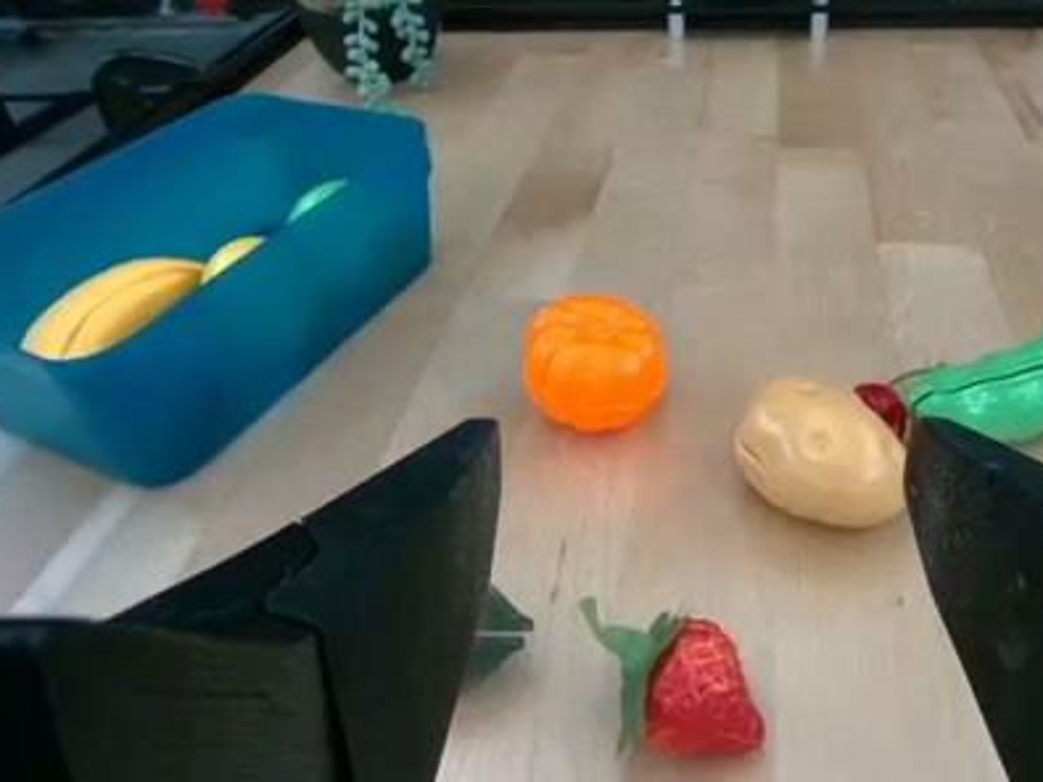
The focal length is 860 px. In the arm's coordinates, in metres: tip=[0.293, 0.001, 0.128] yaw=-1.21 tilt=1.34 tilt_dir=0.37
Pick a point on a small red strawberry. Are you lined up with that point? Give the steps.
Small red strawberry: pixel (698, 717)
Spot straight below the gripper: below the picture
Error right in the picture ≈ 0.003 m
Error up in the picture ≈ 0.037 m
Picture right, in the arm's axes = (cos(yaw), sin(yaw)) = (cos(-1.21), sin(-1.21)) = (0.353, -0.936)
Picture up, in the arm's axes = (-sin(yaw), cos(yaw)) = (0.936, 0.353)
Move = error right · picture right + error up · picture up = 0.003 · (0.353, -0.936) + 0.037 · (0.936, 0.353) = (0.036, 0.010) m
New position = tip + move = (0.293, 0.001) + (0.036, 0.010) = (0.329, 0.011) m
Length of the move = √(0.036² + 0.010²) = 0.037 m
Lined up (within 0.02 m)? 0.037 ≥ 0.02, so no
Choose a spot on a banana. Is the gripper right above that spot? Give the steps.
Banana: pixel (133, 291)
Spot straight below the gripper: below the picture
Error right in the picture ≈ -0.218 m
Error up in the picture ≈ 0.216 m
Picture right, in the arm's axes = (cos(yaw), sin(yaw)) = (cos(-1.21), sin(-1.21)) = (0.353, -0.936)
Picture up, in the arm's axes = (-sin(yaw), cos(yaw)) = (0.936, 0.353)
Move = error right · picture right + error up · picture up = -0.218 · (0.353, -0.936) + 0.216 · (0.936, 0.353) = (0.125, 0.280) m
New position = tip + move = (0.293, 0.001) + (0.125, 0.280) = (0.418, 0.281) m
Length of the move = √(0.125² + 0.280²) = 0.307 m
Lined up (within 0.02 m)? 0.307 ≥ 0.02, so no
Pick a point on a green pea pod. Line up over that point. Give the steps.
Green pea pod: pixel (1036, 387)
Spot straight below the gripper: below the picture
Error right in the picture ≈ 0.122 m
Error up in the picture ≈ 0.141 m
Picture right, in the arm's axes = (cos(yaw), sin(yaw)) = (cos(-1.21), sin(-1.21)) = (0.353, -0.936)
Picture up, in the arm's axes = (-sin(yaw), cos(yaw)) = (0.936, 0.353)
Move = error right · picture right + error up · picture up = 0.122 · (0.353, -0.936) + 0.141 · (0.936, 0.353) = (0.175, -0.064) m
New position = tip + move = (0.293, 0.001) + (0.175, -0.064) = (0.468, -0.063) m
Length of the move = √(0.175² + (-0.064)²) = 0.186 m
Lined up already (within 0.02 m)? 0.186 ≥ 0.02, so no
